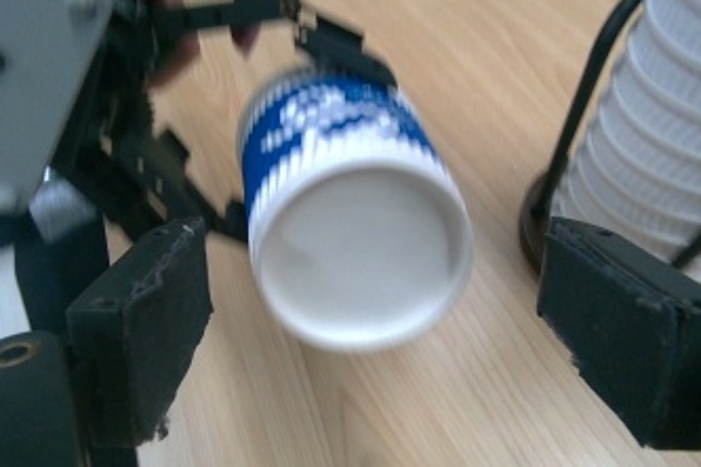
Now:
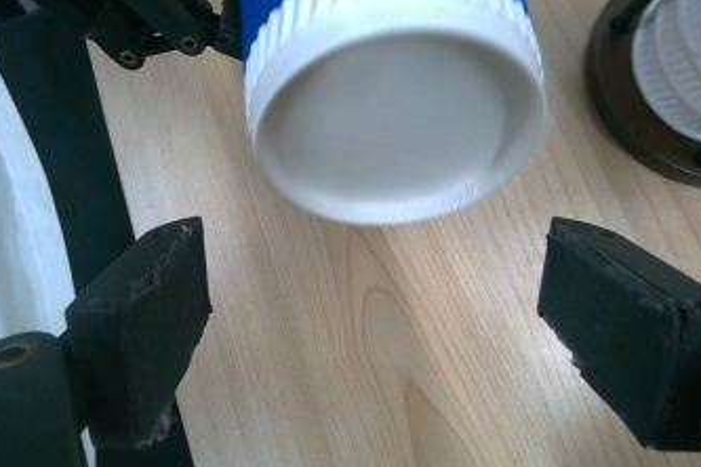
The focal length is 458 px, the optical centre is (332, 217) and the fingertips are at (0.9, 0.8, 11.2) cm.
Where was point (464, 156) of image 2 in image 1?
[421, 284]
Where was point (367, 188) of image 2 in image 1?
[347, 312]
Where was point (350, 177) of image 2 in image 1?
[333, 301]
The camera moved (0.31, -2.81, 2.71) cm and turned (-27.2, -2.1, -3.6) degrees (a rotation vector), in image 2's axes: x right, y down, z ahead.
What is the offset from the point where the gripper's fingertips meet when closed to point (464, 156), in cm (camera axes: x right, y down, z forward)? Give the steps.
Same point in image 1: (421, 284)
Lens distortion: small
Without the rotation = (421, 284) rotated by (27.2, 2.1, 3.6) degrees = (446, 67)
Shift in y = 67 − 156 = -89 px
Pixels from centre = 67 − 217 = -150 px
Depth = (focal length × move down − pixels from centre × move ahead) / shift = (458 × (-2.81) − (-150) × 2.71) / (-89) = (-1286.98 − (-406.5)) / (-89) = -880.48 / (-89) = 9.9 cm
Right of the camera = (x − centre x) × depth / focal length = (464 − 332) × 9.9 / 458 = 2.9 cm
Down from the camera = (y − centre y) × depth / focal length = (156 − 217) × 9.9 / 458 = -1.3 cm
From the fingertips = (right, down, depth) − fingertips = (2.9, -1.3, 9.9) − (0.9, 0.8, 11.2) = (2.0, -2.1, -1.3) cm
Between the fingers? no
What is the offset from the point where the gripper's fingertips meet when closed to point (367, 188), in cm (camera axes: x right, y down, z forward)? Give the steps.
Same point in image 1: (347, 312)
Lens distortion: small
Without the rotation = (347, 312) rotated by (27.2, 2.1, 3.6) degrees = (365, 92)
Shift in y = 92 − 188 = -96 px
Pixels from centre = 92 − 217 = -125 px
Depth = (focal length × move down − pixels from centre × move ahead) / shift = (458 × (-2.81) − (-125) × 2.71) / (-96) = (-1286.98 − (-338.75)) / (-96) = -948.23 / (-96) = 9.9 cm
Right of the camera = (x − centre x) × depth / focal length = (367 − 332) × 9.9 / 458 = 0.8 cm
Down from the camera = (y − centre y) × depth / focal length = (188 − 217) × 9.9 / 458 = -0.6 cm
From the fingertips = (right, down, depth) − fingertips = (0.8, -0.6, 9.9) − (0.9, 0.8, 11.2) = (-0.1, -1.4, -1.3) cm
Between the fingers? maybe
